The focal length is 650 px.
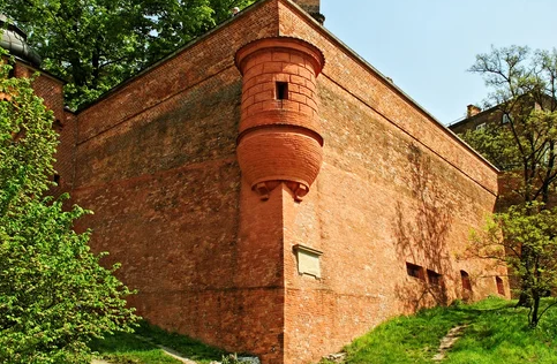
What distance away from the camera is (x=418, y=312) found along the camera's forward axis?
17.1 m

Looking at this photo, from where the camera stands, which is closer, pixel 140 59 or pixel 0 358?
pixel 0 358

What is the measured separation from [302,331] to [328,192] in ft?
11.4

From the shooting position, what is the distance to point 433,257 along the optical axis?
19006mm

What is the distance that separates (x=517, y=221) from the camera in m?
16.1

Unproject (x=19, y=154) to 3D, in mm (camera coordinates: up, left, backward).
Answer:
(476, 4530, -11458)

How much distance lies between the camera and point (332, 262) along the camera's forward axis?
14.3 meters

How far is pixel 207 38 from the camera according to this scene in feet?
54.2

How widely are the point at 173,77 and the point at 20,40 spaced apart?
5.67 meters

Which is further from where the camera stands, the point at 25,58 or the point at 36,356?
the point at 25,58

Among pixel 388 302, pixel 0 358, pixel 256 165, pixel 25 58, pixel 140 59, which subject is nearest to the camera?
pixel 0 358

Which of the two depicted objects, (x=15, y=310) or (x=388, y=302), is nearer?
(x=15, y=310)

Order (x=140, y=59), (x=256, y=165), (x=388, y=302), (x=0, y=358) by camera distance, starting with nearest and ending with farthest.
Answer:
(x=0, y=358)
(x=256, y=165)
(x=388, y=302)
(x=140, y=59)

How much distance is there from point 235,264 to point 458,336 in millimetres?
5453

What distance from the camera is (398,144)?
18.7 metres

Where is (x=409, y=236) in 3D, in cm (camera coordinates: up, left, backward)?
(-152, -366, -1800)

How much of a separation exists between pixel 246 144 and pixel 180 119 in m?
3.40

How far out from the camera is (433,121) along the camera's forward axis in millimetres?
21280

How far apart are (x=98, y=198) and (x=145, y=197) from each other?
92.6 inches

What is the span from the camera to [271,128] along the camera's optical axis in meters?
13.6

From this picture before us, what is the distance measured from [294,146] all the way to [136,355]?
5.20 meters

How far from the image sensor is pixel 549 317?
16.2m

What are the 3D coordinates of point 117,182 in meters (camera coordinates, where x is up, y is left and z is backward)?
(-0.01, 4.38, -17.74)
